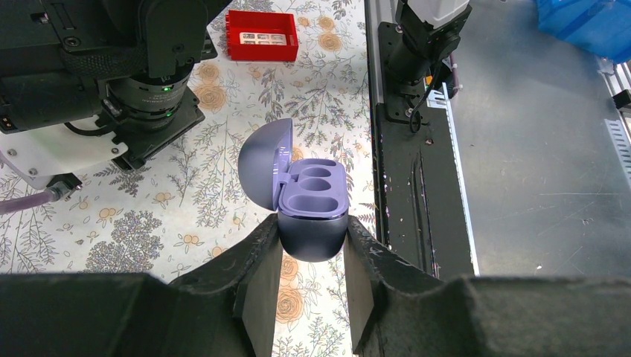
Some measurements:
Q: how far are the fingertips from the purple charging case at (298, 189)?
roughly 28 mm
